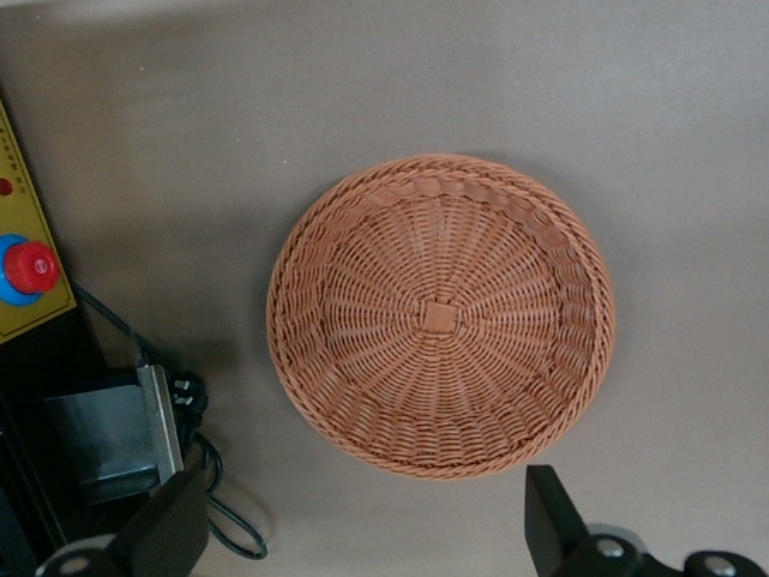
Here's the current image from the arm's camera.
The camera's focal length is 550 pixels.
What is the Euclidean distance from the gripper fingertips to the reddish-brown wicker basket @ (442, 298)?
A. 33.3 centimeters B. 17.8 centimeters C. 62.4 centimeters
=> A
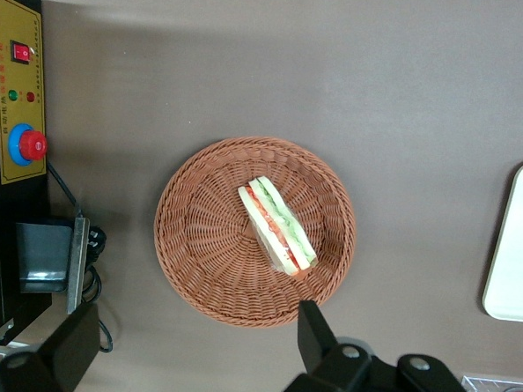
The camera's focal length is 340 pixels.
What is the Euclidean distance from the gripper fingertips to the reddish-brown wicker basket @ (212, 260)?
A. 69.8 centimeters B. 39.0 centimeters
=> B
